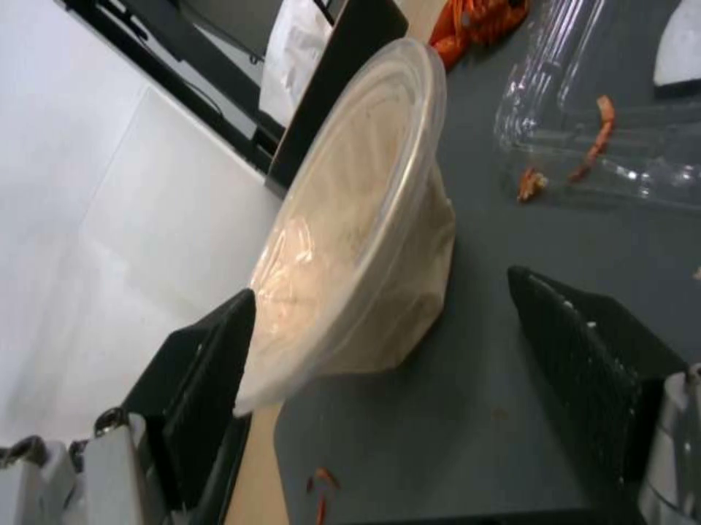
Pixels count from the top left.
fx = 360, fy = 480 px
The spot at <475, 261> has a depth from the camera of 21 centimetres.
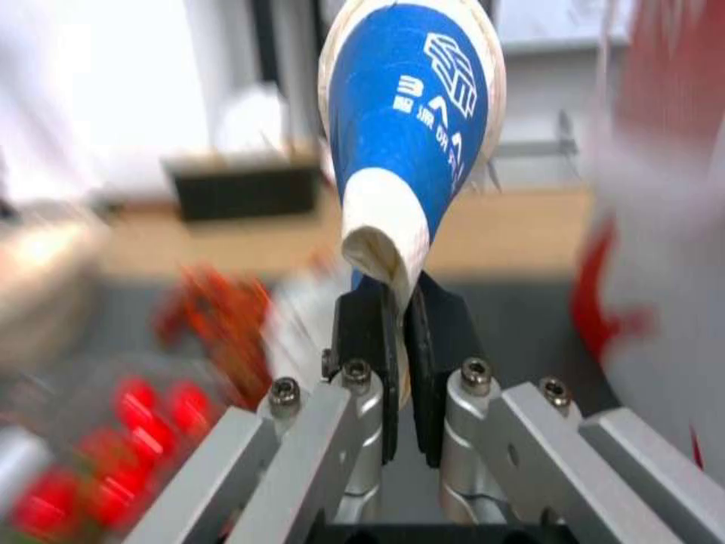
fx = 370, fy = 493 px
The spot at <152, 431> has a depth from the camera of 21 centimetres.
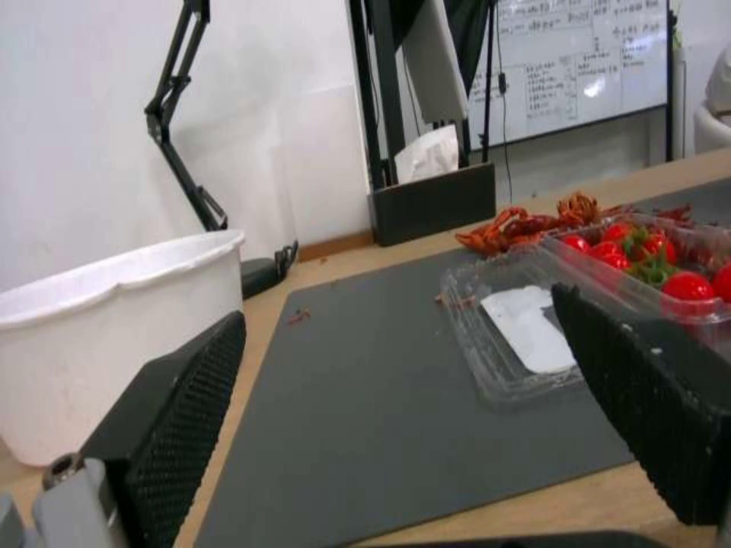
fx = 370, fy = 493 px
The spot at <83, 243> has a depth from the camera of 73 centimetres.
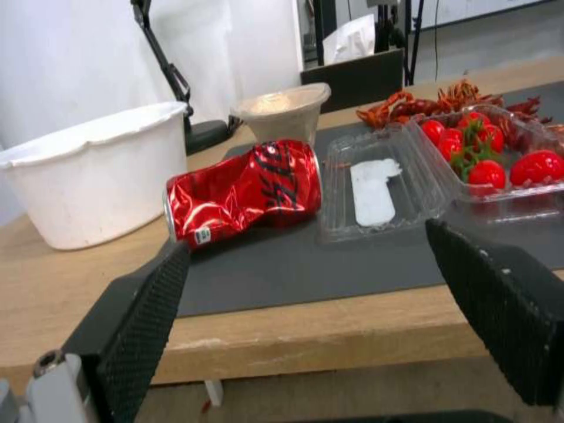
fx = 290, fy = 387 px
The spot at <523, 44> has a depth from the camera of 244 centimetres.
